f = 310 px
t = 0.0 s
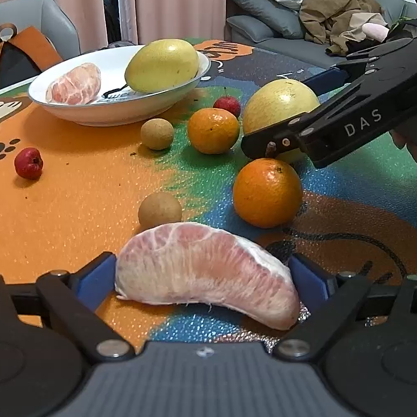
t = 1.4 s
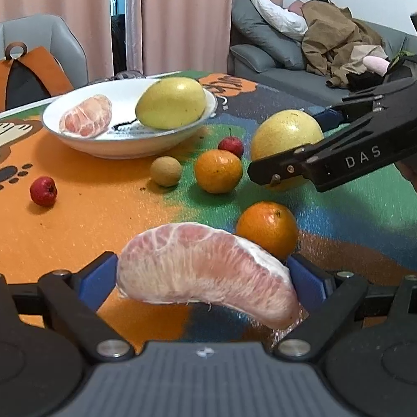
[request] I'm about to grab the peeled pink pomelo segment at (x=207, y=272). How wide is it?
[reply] 0.035 m
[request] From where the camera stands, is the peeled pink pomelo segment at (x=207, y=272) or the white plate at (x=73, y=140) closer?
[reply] the peeled pink pomelo segment
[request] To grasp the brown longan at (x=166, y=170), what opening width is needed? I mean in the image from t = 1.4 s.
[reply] 0.028 m
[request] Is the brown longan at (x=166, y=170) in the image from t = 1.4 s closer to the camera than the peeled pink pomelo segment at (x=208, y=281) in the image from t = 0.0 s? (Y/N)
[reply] N
